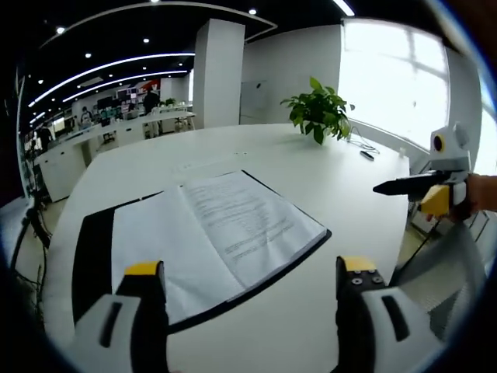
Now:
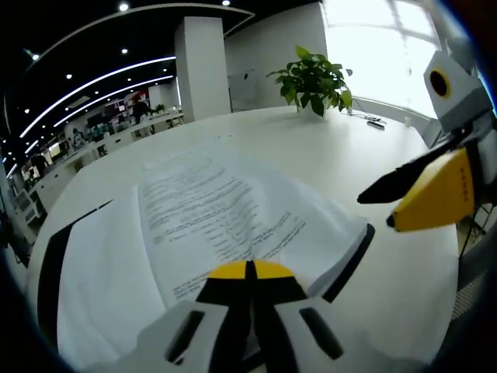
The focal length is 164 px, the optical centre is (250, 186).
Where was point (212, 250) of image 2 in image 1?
[244, 232]
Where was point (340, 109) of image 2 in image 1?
[338, 139]
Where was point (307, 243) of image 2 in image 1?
[292, 233]
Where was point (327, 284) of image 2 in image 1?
[299, 255]
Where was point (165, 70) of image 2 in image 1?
[180, 64]
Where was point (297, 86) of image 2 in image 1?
[304, 114]
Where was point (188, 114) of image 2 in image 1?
[199, 115]
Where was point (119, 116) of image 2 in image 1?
[129, 103]
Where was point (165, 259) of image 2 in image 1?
[217, 235]
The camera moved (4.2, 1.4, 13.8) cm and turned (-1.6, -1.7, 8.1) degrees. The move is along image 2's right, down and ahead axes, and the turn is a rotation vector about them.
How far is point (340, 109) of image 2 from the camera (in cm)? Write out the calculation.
Match in image 1: (338, 139)
Lens distortion: too large to triangulate
Estimated depth ≈ 66.9 cm
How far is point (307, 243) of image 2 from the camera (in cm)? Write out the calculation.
Match in image 1: (292, 233)
Lens distortion: too large to triangulate
Estimated depth ≈ 12.5 cm
